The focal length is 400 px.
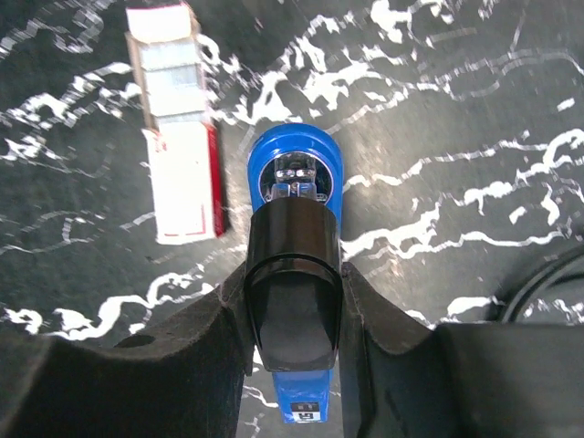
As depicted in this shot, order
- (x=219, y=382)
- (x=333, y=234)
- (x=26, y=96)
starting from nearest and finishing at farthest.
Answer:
(x=219, y=382)
(x=333, y=234)
(x=26, y=96)

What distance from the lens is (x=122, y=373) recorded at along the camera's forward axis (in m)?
0.047

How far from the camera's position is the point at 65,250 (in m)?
0.269

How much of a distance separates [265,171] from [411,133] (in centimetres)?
12.2

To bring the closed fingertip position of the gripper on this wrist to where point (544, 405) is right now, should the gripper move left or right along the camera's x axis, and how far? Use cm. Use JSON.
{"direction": "right", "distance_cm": 1.7}

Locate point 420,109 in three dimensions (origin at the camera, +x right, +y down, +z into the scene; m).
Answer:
(0.076, -0.065, 0.230)

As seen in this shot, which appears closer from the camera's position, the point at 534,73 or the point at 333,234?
the point at 333,234

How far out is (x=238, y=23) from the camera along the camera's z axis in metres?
0.235

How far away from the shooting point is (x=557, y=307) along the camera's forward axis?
23.8cm

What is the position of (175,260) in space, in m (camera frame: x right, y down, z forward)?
(-0.075, 0.027, 0.262)

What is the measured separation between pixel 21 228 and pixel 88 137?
7.8cm

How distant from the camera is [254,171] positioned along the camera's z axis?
149 mm

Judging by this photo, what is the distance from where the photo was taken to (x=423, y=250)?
243 millimetres

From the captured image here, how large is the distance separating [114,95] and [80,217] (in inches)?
3.20

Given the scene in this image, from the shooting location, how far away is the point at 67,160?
0.851ft

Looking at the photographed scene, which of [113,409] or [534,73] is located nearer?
[113,409]

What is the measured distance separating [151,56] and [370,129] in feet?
0.445

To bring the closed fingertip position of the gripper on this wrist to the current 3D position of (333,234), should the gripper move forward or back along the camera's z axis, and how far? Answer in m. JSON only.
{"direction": "back", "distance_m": 0.032}

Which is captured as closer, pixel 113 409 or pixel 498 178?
pixel 113 409

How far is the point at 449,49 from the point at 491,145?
6.1 centimetres

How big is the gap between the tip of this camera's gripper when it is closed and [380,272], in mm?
114

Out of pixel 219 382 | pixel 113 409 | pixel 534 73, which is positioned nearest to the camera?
pixel 113 409

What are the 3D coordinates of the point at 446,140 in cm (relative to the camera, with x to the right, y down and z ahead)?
(9.3, -4.7, 23.1)

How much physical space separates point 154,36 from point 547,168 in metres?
0.243

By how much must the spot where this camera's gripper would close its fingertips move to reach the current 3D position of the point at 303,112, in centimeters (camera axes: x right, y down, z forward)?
(0.5, -8.3, 8.9)

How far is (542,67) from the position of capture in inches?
8.61

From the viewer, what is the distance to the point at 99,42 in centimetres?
24.5
